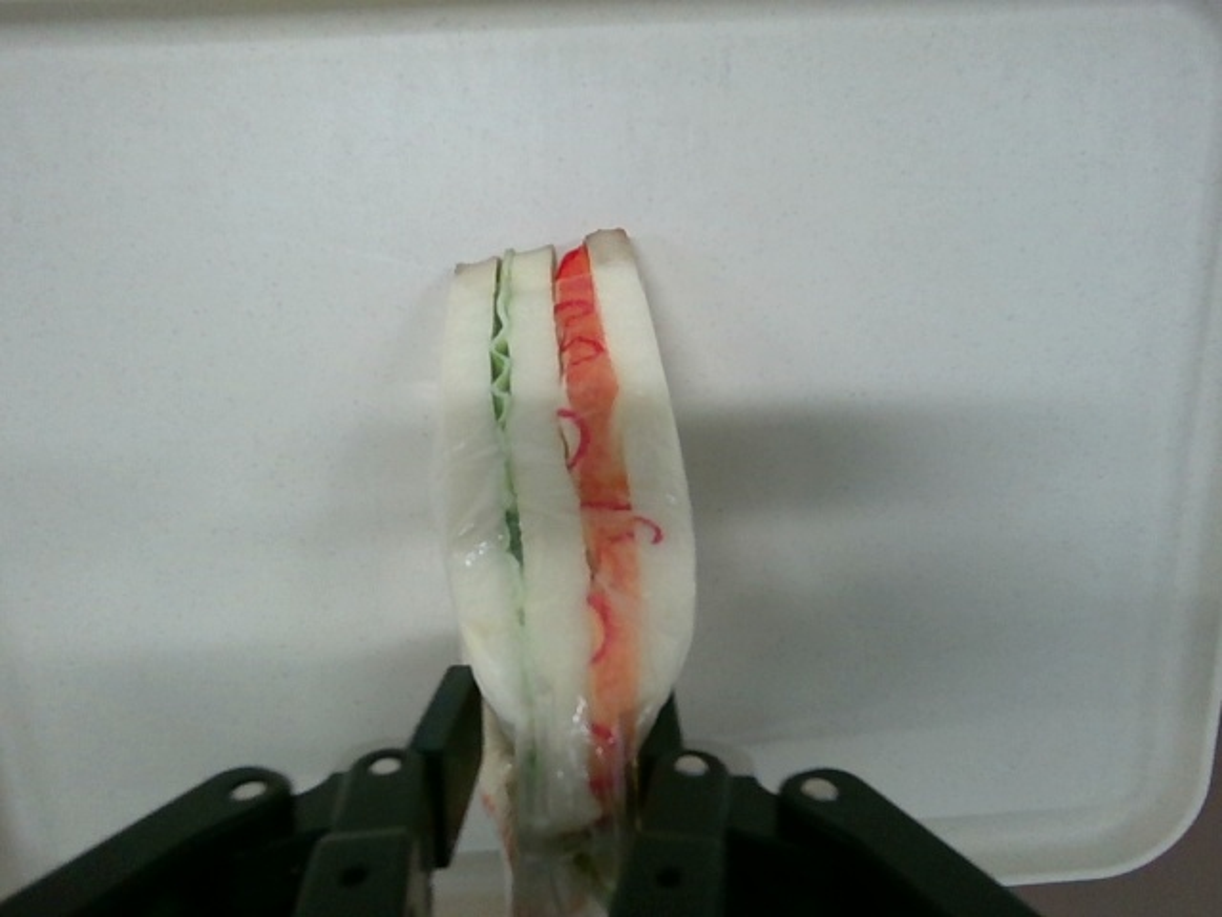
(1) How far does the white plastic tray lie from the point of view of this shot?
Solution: 8 in
